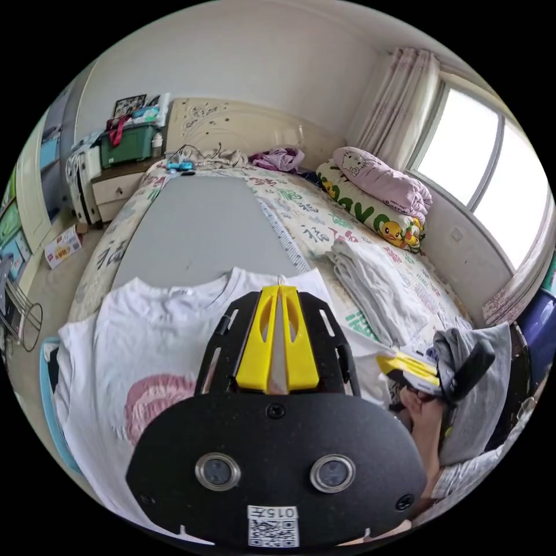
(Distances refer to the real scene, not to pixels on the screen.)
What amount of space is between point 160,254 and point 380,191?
1084mm

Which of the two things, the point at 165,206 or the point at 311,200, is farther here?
the point at 311,200

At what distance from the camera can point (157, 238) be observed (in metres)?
0.34

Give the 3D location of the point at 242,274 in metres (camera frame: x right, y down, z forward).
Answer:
(-0.076, -0.017, 0.324)

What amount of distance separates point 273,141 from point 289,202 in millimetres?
1045

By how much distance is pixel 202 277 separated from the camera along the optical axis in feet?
0.99

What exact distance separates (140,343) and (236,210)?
486mm

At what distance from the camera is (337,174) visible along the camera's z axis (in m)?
1.02

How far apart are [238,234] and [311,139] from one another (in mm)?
1640

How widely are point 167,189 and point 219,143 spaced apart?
0.89 metres

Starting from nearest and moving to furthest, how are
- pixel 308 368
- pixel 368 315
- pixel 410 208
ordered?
pixel 308 368, pixel 368 315, pixel 410 208

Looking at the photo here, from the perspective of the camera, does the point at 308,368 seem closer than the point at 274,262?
Yes

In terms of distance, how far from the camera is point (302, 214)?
67.2 centimetres

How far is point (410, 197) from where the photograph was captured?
0.62m

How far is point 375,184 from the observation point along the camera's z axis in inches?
30.42

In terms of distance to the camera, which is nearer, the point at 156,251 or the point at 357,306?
the point at 156,251

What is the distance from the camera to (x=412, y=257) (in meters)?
0.86

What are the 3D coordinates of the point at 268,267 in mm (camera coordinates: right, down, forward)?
(-26, -37, 372)

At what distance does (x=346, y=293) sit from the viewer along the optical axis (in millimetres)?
398

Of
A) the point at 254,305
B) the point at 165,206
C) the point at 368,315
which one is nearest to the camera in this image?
the point at 254,305

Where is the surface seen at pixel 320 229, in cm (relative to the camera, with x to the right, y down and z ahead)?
(16.1, -21.1, 60.8)

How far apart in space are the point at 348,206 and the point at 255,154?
0.94m

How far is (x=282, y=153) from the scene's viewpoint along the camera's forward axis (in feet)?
3.82
